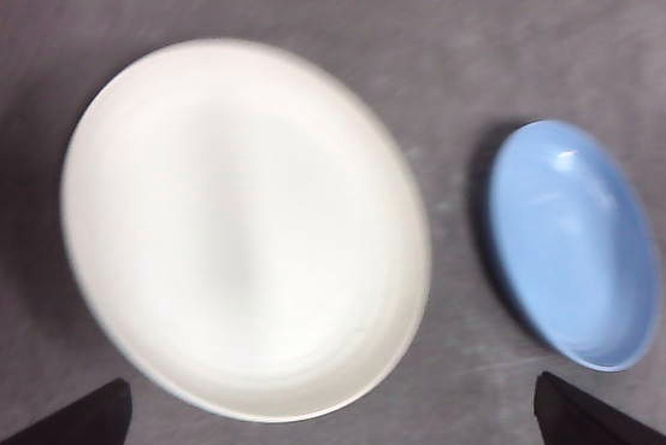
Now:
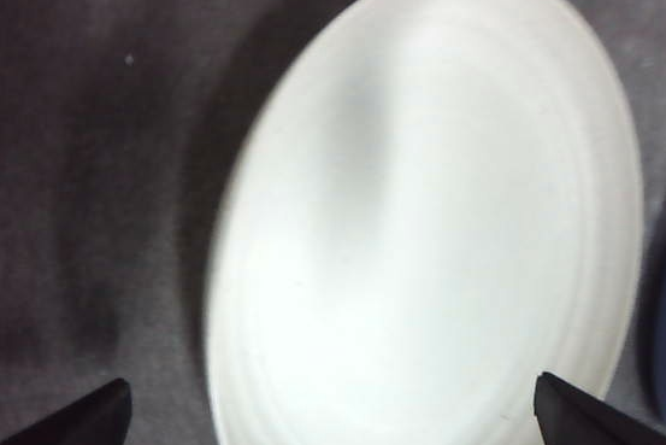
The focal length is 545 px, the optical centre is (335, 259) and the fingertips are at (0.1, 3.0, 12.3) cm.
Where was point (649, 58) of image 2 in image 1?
[402, 87]
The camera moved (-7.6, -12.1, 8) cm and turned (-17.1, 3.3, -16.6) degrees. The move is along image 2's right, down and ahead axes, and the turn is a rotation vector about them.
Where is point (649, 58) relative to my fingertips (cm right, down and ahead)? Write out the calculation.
Same point in image 1: (402, 87)
Lens distortion: small
Without the rotation = (402, 87) rotated by (17.1, -3.3, 16.6) degrees = (457, -84)
Shift in x = 457 − 649 = -192 px
Pixels from centre = 457 − 335 = 122 px
Depth = (focal length × move right − pixels from centre × move ahead) / shift = (545 × (-7.6) − 122 × 8) / (-192) = (-4142 − 976) / (-192) = -5118 / (-192) = 26.7 cm
Right of the camera = (x − centre x) × depth / focal length = (649 − 335) × 26.7 / 545 = 15.4 cm
Down from the camera = (y − centre y) × depth / focal length = (58 − 259) × 26.7 / 545 = -9.8 cm
Offset = (right, down, depth) − fingertips = (15.4, -9.8, 26.7) − (0.1, 3.0, 12.3) = (15.3, -12.8, 14.4) cm
Between the fingers? no
